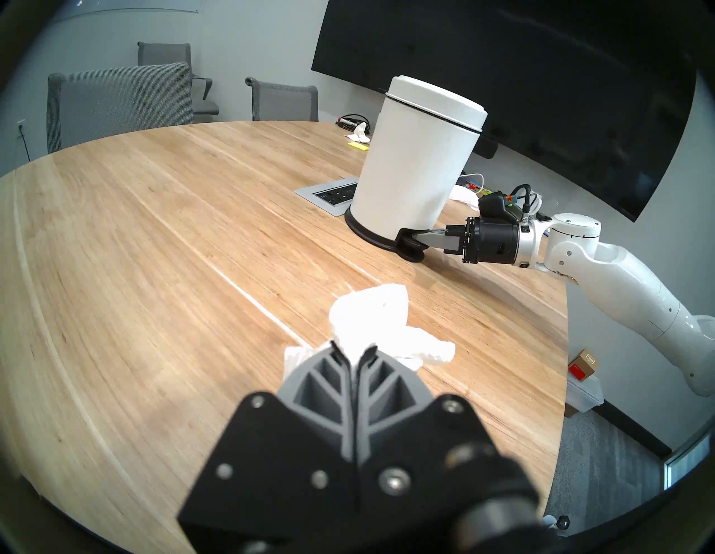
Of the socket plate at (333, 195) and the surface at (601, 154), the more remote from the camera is the surface at (601, 154).
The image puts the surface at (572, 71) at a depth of 76.8 cm.
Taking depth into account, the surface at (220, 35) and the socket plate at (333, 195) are 215.5 cm apart.
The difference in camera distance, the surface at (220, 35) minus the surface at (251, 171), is 107.0 cm.
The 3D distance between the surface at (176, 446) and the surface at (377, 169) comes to 44.7 cm.
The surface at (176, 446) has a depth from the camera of 18.3 cm.
